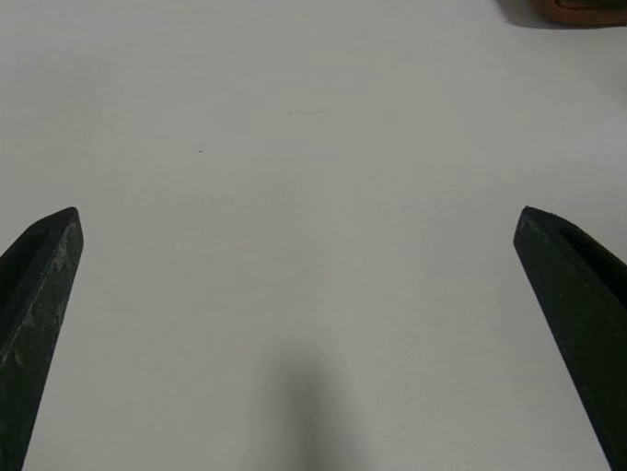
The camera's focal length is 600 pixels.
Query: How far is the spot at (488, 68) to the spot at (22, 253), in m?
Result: 0.355 m
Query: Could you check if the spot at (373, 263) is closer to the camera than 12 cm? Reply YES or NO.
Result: NO
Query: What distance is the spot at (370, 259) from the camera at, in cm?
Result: 28.7 cm
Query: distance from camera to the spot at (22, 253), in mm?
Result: 115 mm
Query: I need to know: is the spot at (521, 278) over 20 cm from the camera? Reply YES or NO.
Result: YES
